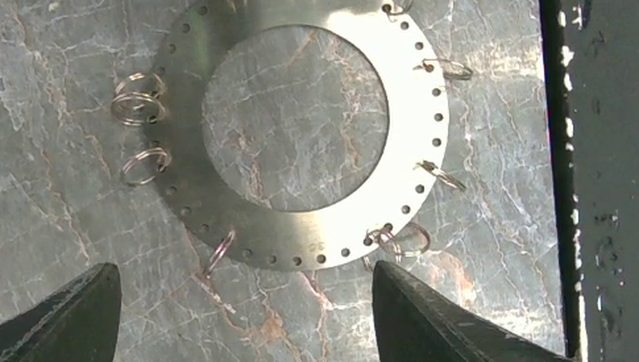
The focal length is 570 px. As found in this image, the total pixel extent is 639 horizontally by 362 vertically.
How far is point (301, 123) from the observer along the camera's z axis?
10.43 inches

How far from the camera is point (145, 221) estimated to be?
0.840 ft

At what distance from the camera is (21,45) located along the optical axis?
252mm

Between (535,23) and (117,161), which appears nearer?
(117,161)

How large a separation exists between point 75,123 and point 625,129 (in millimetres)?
254

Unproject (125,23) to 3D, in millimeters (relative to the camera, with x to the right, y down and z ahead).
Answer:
(-90, -73, 258)

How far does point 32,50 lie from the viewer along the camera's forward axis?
253 mm

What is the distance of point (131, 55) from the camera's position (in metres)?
0.26

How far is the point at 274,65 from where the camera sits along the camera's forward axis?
26.4 centimetres

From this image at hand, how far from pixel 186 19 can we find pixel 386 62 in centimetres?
9.4

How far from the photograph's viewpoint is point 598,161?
0.28 metres

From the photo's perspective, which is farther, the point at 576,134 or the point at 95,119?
the point at 576,134

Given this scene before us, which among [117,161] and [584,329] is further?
[584,329]

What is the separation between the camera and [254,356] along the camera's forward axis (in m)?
0.26

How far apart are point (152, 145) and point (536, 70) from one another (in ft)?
0.59

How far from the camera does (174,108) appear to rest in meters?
0.26

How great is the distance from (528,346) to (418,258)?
0.17 meters

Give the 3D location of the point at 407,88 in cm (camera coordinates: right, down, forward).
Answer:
(3.9, -4.2, 27.0)

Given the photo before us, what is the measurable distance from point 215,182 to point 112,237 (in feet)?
0.18

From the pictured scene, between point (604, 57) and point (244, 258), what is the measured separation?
0.19 metres

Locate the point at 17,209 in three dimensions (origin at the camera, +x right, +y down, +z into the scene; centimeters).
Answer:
(-14.0, 1.3, 25.0)
